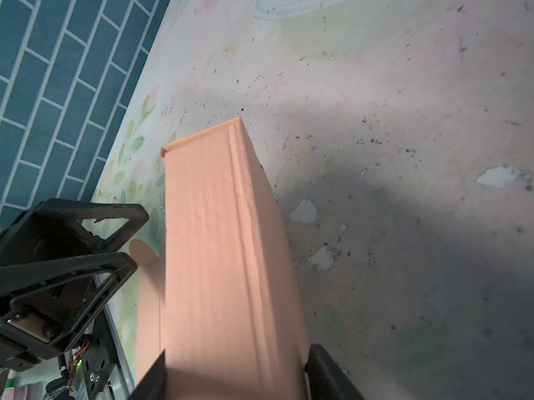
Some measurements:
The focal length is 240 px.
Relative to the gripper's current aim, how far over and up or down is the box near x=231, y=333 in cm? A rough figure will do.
0 centimeters left, then 2 centimeters up
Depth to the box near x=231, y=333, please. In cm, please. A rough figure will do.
about 8 centimeters
